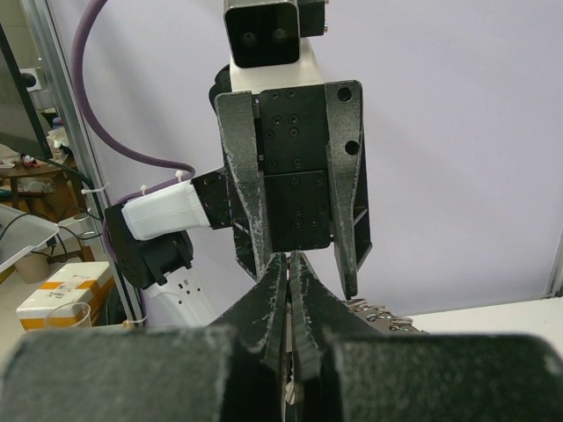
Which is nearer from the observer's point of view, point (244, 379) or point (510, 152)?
point (244, 379)

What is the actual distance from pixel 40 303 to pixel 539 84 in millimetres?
1471

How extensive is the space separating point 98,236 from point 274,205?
563 millimetres

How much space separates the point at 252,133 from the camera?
8.58 inches

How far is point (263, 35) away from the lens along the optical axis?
22.3 centimetres

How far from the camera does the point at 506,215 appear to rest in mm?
816

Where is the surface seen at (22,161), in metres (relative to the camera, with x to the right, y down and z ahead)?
(-1.607, -0.308, 2.386)

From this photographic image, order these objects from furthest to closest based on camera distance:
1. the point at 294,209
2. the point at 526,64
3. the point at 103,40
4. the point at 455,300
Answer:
the point at 455,300, the point at 526,64, the point at 103,40, the point at 294,209

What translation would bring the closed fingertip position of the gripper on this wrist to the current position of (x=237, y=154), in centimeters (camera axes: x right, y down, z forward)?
(-2.8, -5.1, 6.8)

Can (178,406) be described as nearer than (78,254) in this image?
Yes

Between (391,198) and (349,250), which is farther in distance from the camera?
(391,198)

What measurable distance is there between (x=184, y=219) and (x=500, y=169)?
663mm

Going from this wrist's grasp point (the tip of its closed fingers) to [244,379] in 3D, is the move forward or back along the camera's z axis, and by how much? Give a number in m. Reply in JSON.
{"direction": "back", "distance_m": 0.108}

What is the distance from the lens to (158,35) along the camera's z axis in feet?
2.080

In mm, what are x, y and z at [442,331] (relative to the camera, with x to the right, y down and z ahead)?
(349, 261, 809)

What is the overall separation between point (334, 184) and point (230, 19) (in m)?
0.110

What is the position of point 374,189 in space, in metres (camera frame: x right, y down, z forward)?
(0.190, -0.044, 0.774)

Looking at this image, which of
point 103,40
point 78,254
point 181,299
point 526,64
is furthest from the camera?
point 78,254

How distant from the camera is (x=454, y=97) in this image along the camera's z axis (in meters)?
0.703

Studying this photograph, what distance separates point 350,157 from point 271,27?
88 mm

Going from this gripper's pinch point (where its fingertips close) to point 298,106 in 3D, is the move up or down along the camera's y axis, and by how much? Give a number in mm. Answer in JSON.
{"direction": "up", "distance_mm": 82}

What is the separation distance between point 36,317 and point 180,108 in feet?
3.114

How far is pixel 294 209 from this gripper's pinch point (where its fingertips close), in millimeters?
94

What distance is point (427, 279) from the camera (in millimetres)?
872

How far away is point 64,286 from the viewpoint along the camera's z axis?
1.311m

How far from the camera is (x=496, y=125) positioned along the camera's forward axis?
730 millimetres

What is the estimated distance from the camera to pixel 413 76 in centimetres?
68.4
